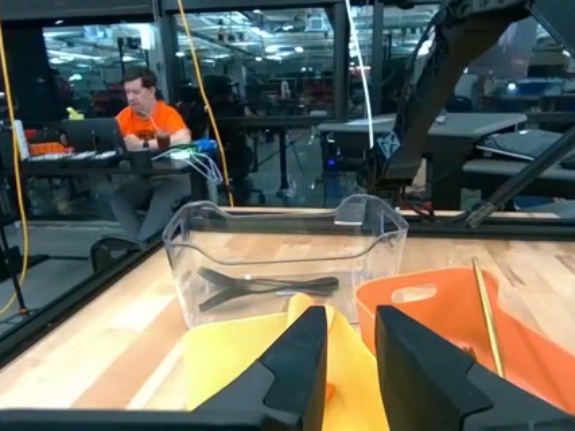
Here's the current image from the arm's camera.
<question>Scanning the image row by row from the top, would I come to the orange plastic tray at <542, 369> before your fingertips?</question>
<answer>no</answer>
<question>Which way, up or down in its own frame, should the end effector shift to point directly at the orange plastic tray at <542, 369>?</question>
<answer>down</answer>
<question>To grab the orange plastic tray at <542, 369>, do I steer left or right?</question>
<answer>right</answer>
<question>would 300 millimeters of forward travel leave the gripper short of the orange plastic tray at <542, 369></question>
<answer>no</answer>
